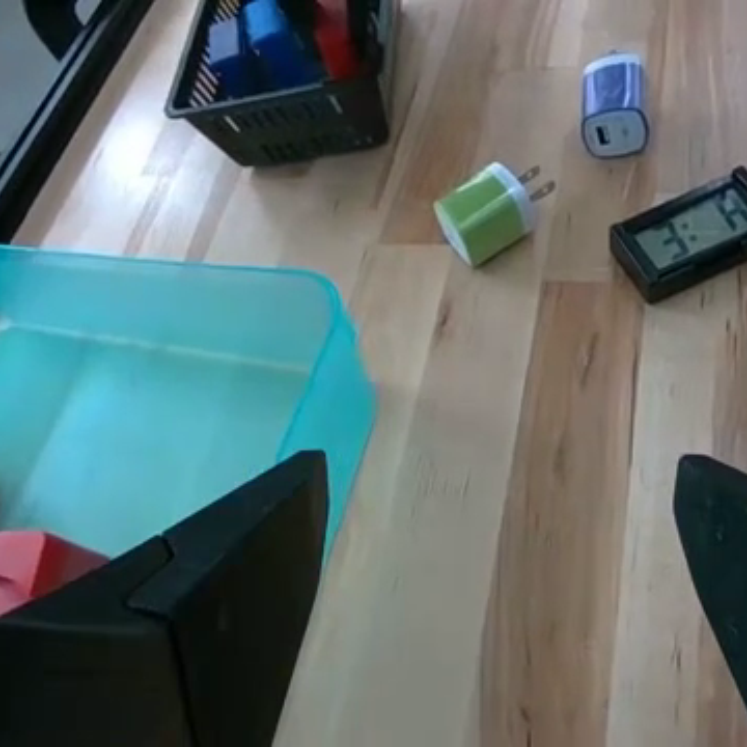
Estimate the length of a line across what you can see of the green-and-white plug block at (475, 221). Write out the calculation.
Actual size ≈ 4.1 cm
Edges: (448, 241), (526, 186)
Apparent size = √((526 - 448)² + (241 - 186)²) = 95 px
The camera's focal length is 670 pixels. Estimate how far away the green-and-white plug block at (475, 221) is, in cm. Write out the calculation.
Distance from the camera = focal length × actual size / apparent size = 670 × 4.1 / 95 = 28.9 cm
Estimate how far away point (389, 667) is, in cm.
23.4
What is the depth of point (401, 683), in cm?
23.1
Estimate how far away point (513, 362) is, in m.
0.280
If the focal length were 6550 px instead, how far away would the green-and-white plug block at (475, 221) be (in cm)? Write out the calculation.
Distance from the camera = focal length × actual size / apparent size = 6550 × 4.1 / 95 = 282.7 cm
